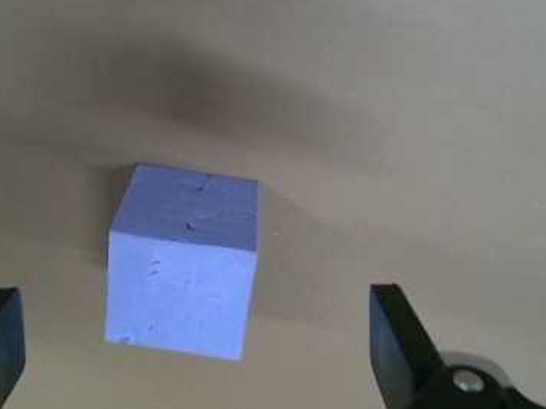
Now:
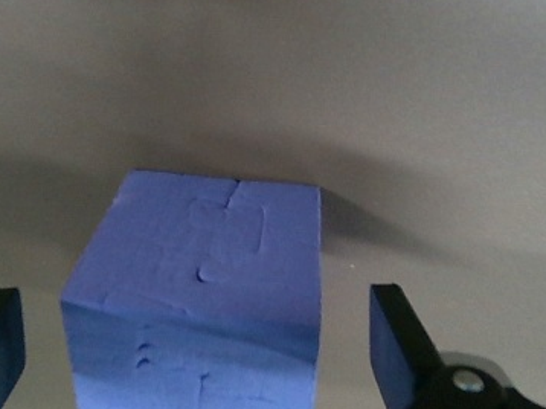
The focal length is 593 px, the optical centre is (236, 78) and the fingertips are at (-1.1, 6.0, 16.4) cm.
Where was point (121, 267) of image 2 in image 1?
[143, 218]
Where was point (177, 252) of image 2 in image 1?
[175, 211]
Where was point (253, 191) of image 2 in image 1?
[219, 181]
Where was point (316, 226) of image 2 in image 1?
[256, 203]
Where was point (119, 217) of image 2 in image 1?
[137, 190]
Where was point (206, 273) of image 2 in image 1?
[193, 224]
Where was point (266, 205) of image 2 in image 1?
[226, 190]
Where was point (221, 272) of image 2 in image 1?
[202, 224]
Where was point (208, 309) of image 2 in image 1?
[195, 242]
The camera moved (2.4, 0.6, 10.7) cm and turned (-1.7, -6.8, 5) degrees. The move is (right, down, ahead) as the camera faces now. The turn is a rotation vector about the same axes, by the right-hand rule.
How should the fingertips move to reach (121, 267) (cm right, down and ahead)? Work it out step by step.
Same point in image 1: (143, 218)
Lens distortion: small
Corrected for the turn = (143, 218) rotated by (1.7, 6.8, -5) degrees = (226, 203)
Parallax in x = 226 - 121 = 105 px
Pixels from centre = 226 - 236 = -10 px
Depth = (focal length × move right - pixels from centre × move ahead) / parallax = (593 × 2.4 - (-10) × 10.7) / 105 = (1423.2 - (-107)) / 105 = 1530.2 / 105 = 14.6 cm
Right of the camera = (x - centre x) × depth / focal length = (121 - 236) × 14.6 / 593 = -2.8 cm
Down from the camera = (y - centre y) × depth / focal length = (267 - 78) × 14.6 / 593 = 4.7 cm
From the fingertips = (right, down, depth) - fingertips = (-2.8, 4.7, 14.6) - (-1.1, 6.0, 16.4) = (-1.7, -1.3, -1.8) cm
Between the fingers? maybe
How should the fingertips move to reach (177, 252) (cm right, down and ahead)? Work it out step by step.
Same point in image 1: (175, 211)
Lens distortion: small
Corrected for the turn = (175, 211) rotated by (1.7, 6.8, -5) degrees = (257, 194)
Parallax in x = 257 - 177 = 80 px
Pixels from centre = 257 - 236 = 21 px
Depth = (focal length × move right - pixels from centre × move ahead) / parallax = (593 × 2.4 - 21 × 10.7) / 80 = (1423.2 - 224.7) / 80 = 1198.5 / 80 = 15.0 cm
Right of the camera = (x - centre x) × depth / focal length = (177 - 236) × 15.0 / 593 = -1.5 cm
Down from the camera = (y - centre y) × depth / focal length = (252 - 78) × 15.0 / 593 = 4.4 cm
From the fingertips = (right, down, depth) - fingertips = (-1.5, 4.4, 15.0) - (-1.1, 6.0, 16.4) = (-0.4, -1.6, -1.4) cm
Between the fingers? maybe
